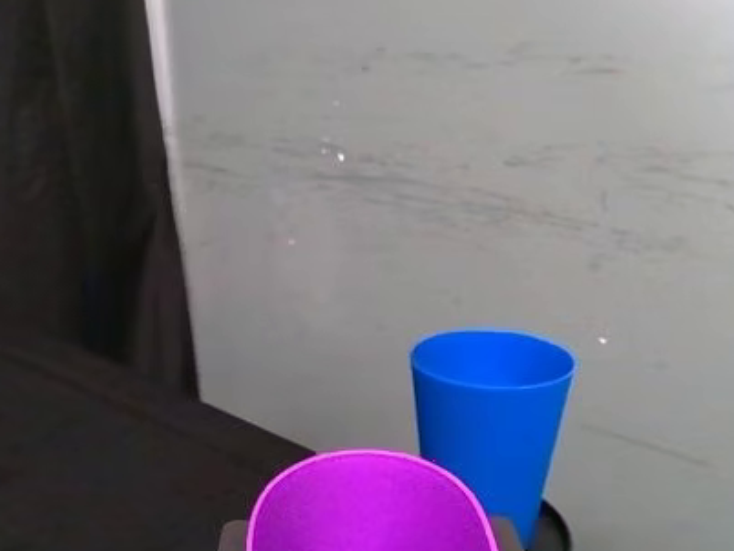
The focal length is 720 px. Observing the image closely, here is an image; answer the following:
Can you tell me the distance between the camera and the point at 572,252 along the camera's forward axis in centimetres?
68.1

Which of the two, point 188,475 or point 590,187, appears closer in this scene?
point 188,475

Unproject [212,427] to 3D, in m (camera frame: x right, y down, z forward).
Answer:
(-0.129, 0.128, 0.588)

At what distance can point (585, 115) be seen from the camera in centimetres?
64.5

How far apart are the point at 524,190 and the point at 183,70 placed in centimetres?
53.2

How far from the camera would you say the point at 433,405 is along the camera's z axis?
0.893 feet

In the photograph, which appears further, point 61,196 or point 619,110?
point 61,196

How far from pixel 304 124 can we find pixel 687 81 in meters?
0.428

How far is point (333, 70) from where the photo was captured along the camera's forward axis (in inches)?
32.14

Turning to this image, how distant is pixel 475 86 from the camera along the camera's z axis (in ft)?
2.317

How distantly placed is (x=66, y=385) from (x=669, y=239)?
555 millimetres

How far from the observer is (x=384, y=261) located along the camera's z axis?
82.9 cm

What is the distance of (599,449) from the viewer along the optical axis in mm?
706

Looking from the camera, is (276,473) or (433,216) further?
(433,216)

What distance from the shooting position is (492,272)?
741 mm

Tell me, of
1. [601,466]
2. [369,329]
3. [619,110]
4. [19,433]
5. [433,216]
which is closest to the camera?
[19,433]

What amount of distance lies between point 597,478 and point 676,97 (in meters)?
0.362

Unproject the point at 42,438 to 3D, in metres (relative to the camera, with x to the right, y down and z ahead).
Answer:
(-0.265, 0.134, 0.564)

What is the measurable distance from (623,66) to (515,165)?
12.7 centimetres

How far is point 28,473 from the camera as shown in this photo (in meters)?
0.513

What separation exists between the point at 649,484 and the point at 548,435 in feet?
1.559

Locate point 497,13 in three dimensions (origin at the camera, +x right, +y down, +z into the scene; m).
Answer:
(0.118, -0.238, 0.677)

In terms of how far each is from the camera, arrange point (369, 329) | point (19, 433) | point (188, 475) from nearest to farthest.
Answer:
1. point (188, 475)
2. point (19, 433)
3. point (369, 329)
